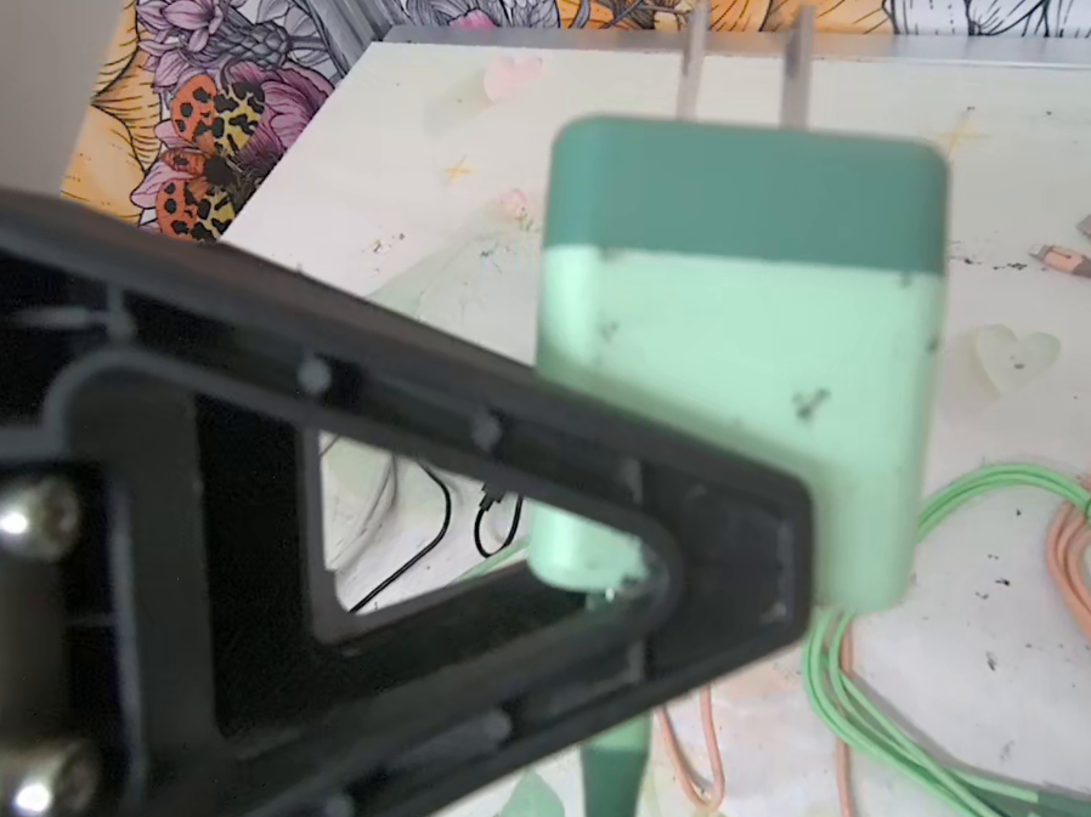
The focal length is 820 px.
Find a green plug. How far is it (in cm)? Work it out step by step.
Location: (738, 336)
Edge pixels: (537, 344), (936, 381)
Size in the image = sqrt((936 - 537)**2 + (381 - 344)**2) = 401 px
Physical size ~ 3.9 cm
Distance from the camera = focal length * physical size / size in the image = 820 * 3.9 / 401 = 8.0 cm
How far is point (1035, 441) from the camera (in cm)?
34.1
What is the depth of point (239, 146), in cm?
74.2
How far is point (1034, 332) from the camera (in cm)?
36.5
